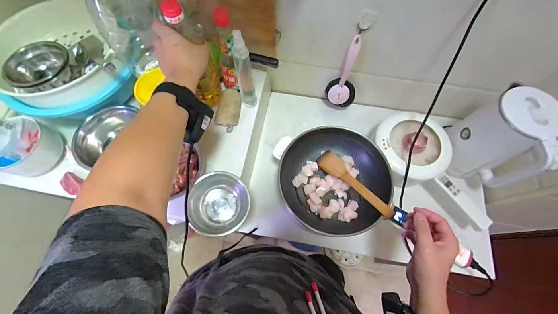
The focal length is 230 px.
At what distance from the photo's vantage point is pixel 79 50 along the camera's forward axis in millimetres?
560

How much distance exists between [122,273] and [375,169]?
0.573 m

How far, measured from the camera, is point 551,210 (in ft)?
2.318

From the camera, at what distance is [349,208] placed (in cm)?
59.6

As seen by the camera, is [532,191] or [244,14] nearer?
[244,14]

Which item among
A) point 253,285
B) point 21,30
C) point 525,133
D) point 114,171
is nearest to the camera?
point 114,171

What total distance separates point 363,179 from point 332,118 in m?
0.232

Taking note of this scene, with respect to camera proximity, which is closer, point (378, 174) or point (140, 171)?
point (140, 171)

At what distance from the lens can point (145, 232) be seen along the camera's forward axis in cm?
21.9

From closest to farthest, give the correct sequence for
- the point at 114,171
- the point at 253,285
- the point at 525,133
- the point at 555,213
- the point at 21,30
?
1. the point at 114,171
2. the point at 253,285
3. the point at 525,133
4. the point at 21,30
5. the point at 555,213

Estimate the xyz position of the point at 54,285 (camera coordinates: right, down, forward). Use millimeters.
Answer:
(-153, 88, 160)

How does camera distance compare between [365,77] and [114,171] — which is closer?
[114,171]

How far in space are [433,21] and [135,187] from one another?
64.1 cm

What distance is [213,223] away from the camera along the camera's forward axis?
0.500 m

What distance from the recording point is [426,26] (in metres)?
0.526

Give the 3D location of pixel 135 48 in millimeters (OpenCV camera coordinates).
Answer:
(-324, -245, 528)

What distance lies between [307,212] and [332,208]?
65 millimetres

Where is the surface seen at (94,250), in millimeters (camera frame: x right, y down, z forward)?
(-143, 73, 182)

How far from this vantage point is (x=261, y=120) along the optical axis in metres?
0.761

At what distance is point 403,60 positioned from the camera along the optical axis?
0.609 m

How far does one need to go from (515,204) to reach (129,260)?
117.3 cm

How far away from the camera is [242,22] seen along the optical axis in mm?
559

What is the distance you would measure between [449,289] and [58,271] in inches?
31.59
